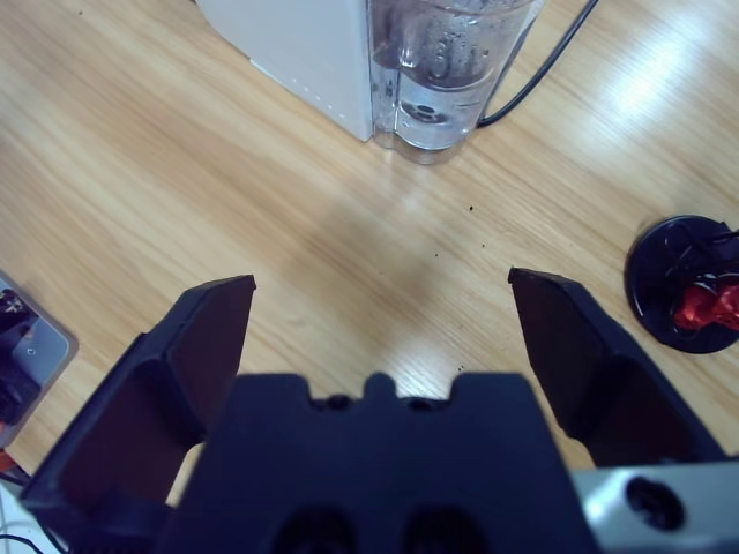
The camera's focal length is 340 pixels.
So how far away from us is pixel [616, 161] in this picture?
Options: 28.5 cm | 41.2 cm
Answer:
28.5 cm
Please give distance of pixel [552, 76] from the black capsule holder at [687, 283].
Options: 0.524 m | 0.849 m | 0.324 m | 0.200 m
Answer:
0.200 m
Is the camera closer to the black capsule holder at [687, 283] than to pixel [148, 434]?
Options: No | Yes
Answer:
No
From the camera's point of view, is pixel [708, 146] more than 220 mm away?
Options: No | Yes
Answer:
Yes
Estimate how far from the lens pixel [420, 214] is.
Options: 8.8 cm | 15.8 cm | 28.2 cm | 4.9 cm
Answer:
28.2 cm
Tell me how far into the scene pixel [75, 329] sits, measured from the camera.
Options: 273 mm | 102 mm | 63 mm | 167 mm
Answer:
273 mm
